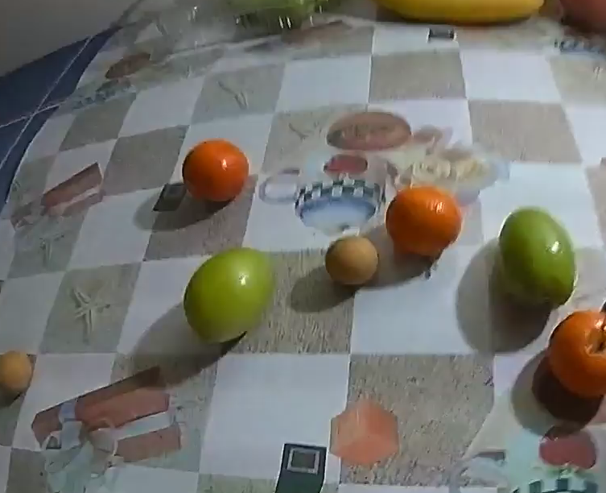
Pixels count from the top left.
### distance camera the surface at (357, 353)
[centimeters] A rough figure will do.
approx. 22 cm

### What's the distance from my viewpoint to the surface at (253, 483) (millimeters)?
approx. 196 mm

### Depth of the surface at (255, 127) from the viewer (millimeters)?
approx. 341 mm

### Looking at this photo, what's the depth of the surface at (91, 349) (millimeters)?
approx. 265 mm

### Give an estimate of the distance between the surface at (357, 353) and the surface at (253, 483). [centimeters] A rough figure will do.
approx. 8 cm

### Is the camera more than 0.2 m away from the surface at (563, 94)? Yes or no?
yes

